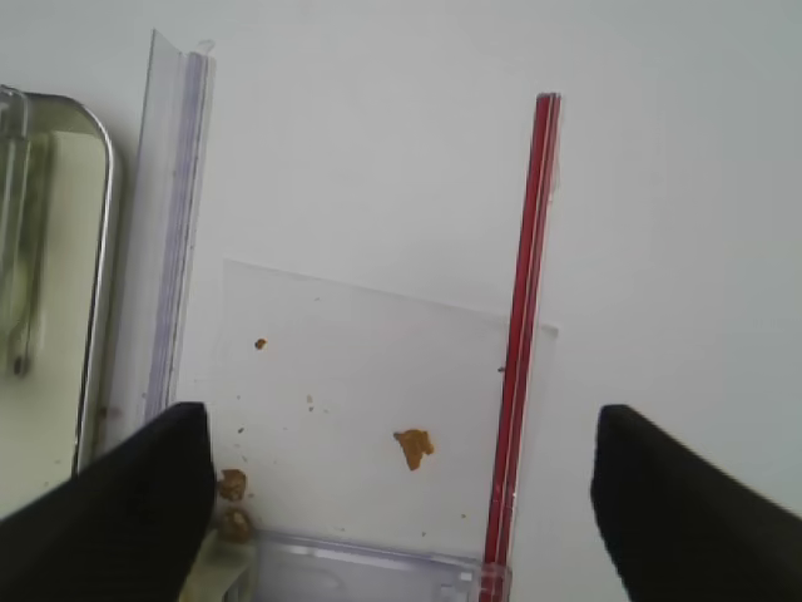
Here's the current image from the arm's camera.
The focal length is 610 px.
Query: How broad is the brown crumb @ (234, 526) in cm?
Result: 1.4 cm
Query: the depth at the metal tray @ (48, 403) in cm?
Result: 29.2 cm
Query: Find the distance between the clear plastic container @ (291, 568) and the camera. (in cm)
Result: 28.4 cm
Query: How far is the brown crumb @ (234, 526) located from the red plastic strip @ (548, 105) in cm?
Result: 23.7 cm
